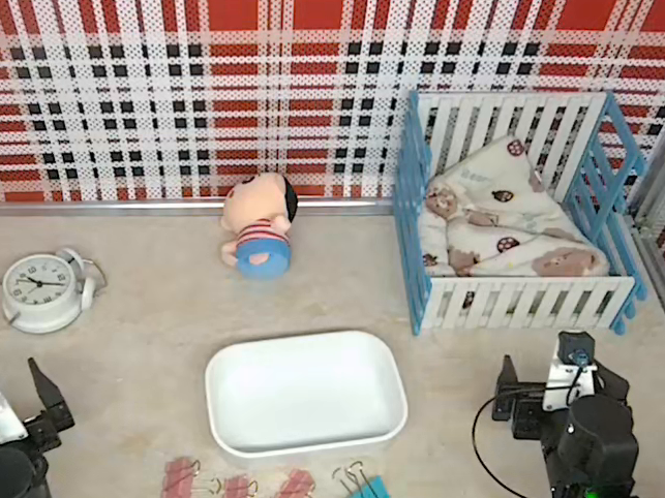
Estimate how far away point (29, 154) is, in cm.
121.4
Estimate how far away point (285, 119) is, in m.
1.182
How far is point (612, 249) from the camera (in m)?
1.081
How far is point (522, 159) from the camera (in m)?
1.146
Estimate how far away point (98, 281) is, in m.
1.110
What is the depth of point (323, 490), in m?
0.932
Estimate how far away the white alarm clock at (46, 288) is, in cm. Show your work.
Real span ≈ 14.3 cm
Opposite edges: (10, 324), (81, 253)
Apparent span = sqrt((81 - 10)^2 + (324 - 253)^2) = 100 px
Focal length ≈ 760 px
Depth = focal length * real span / apparent span = 760 * 14.3 / 100 = 108.7 cm
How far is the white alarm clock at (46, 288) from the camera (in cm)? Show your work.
Real span ≈ 12.6 cm
Opposite edges: (16, 257), (77, 318)
Apparent span = sqrt((77 - 16)^2 + (318 - 257)^2) = 86 px
Depth = focal length * real span / apparent span = 760 * 12.6 / 86 = 111.3 cm
